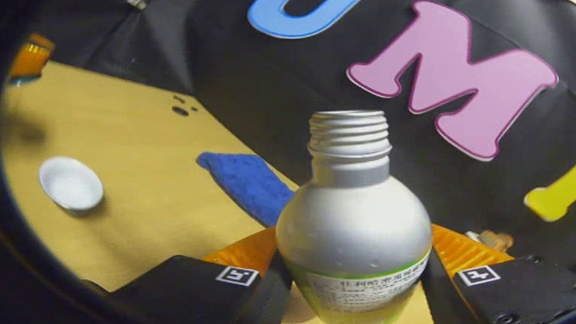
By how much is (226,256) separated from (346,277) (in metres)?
0.057

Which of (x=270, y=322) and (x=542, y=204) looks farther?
(x=542, y=204)

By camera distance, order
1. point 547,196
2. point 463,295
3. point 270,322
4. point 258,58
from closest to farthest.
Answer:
point 463,295 → point 270,322 → point 547,196 → point 258,58

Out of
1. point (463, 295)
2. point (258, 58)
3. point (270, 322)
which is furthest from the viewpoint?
point (258, 58)

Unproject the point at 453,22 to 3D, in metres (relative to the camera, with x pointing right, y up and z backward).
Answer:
(0.337, 0.353, -0.364)

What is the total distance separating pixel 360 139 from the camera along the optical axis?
8.6 centimetres

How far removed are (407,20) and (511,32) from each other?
25.2cm

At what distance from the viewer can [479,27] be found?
337mm

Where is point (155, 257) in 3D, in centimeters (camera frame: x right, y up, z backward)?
(-14.2, -10.7, -20.4)

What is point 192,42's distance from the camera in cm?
66.8

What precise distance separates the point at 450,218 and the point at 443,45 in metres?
0.428

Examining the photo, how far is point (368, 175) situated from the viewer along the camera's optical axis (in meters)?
0.089

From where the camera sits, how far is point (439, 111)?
0.413 meters

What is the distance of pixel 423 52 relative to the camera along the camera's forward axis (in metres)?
0.412

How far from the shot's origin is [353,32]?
48.9cm

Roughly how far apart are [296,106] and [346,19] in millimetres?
276

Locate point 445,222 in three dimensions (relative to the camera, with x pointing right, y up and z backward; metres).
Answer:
(0.328, -0.153, -0.434)

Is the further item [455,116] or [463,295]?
[455,116]

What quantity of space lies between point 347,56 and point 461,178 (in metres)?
0.397

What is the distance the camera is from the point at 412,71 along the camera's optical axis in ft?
1.410

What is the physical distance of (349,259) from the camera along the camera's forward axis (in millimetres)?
81

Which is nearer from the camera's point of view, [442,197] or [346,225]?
[346,225]

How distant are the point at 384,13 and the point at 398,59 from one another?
14.9 centimetres
